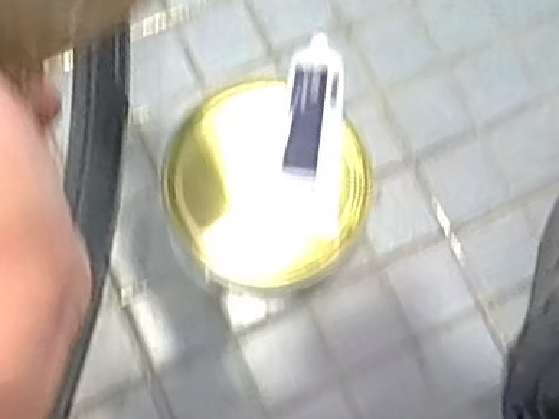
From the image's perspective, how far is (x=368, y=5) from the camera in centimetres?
82.1

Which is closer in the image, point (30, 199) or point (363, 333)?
point (30, 199)

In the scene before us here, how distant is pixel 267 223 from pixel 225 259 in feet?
0.176

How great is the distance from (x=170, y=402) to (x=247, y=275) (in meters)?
0.132

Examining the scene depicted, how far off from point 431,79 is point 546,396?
0.321 meters

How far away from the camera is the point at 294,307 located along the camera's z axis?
790mm

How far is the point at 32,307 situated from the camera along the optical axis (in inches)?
7.62

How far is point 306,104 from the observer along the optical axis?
23.60 inches

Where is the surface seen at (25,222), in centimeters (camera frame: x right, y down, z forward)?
(-5.7, 0.3, 19.0)

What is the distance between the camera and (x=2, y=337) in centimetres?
18.9

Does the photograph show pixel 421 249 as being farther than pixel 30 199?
Yes

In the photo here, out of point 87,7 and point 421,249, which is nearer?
point 87,7

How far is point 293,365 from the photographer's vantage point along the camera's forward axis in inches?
30.94

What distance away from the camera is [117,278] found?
0.779 metres

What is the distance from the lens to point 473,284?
31.33 inches

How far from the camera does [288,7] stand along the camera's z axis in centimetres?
82.1

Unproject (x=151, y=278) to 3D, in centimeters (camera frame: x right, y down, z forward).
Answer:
(-11.9, 6.3, 78.5)

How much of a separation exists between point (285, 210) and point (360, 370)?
16.4cm

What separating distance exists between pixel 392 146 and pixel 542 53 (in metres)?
0.186

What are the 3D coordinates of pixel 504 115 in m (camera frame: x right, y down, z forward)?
(0.228, -0.095, 0.814)

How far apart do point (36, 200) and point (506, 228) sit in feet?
2.204
